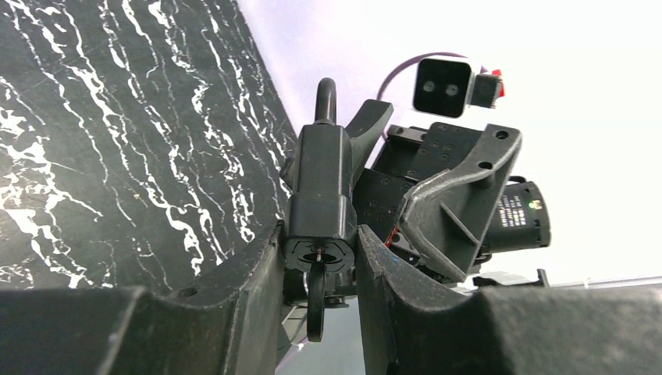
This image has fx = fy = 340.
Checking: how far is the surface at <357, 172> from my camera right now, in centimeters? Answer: 22.8 centimeters.
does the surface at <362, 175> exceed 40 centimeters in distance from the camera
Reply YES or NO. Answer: NO.
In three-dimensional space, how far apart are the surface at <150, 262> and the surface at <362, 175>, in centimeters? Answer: 30.5 centimeters.
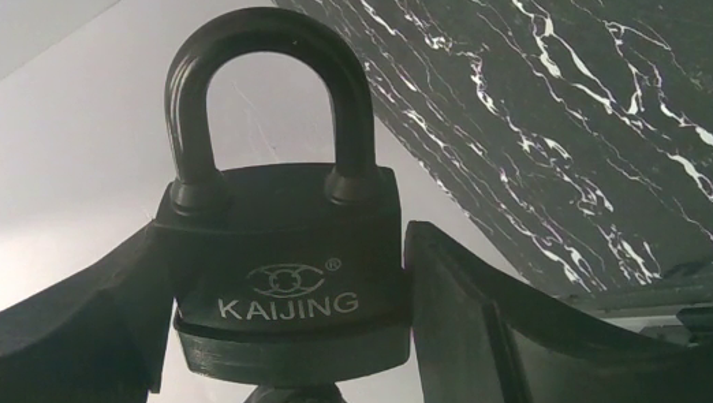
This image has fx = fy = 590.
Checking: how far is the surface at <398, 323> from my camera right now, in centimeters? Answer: 13.9 centimeters.
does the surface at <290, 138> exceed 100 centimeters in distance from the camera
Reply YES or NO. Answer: NO.
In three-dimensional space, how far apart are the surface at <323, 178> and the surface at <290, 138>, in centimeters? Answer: 69.8 centimeters.
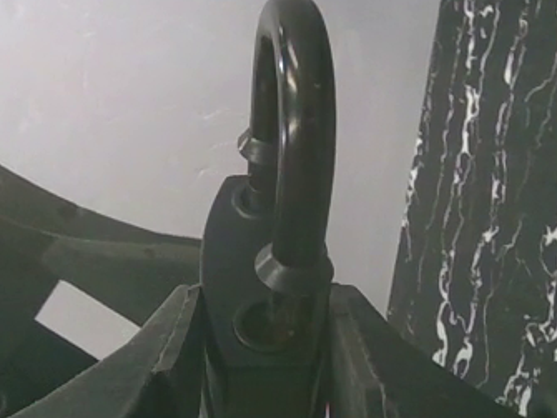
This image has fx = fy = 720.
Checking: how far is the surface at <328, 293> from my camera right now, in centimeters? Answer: 13.2 centimeters.
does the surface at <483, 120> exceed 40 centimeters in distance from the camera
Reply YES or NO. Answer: YES.
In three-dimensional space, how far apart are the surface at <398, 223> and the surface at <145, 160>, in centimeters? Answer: 27.1 centimeters.
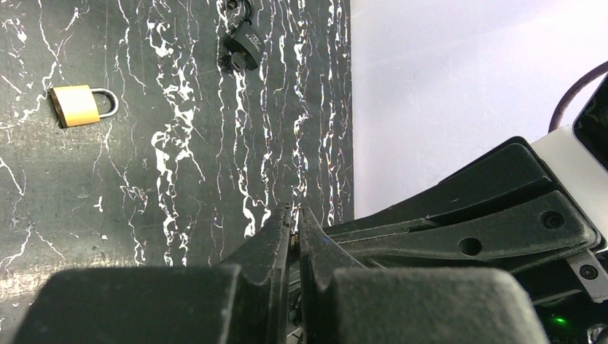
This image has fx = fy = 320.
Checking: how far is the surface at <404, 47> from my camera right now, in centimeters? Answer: 77.5 centimeters.
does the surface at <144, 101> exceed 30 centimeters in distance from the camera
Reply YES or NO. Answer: YES.
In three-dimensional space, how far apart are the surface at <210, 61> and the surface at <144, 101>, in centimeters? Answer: 12.1 centimeters.
